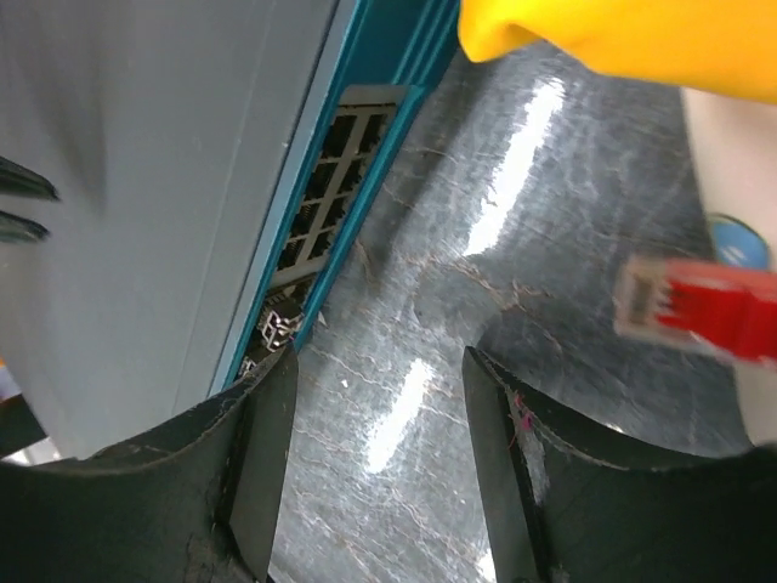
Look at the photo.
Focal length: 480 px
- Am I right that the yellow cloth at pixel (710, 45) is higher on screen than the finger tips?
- Yes.
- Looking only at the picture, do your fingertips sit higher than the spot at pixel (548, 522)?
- Yes.
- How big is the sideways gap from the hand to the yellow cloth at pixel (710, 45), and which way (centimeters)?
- 4.4 centimeters right.
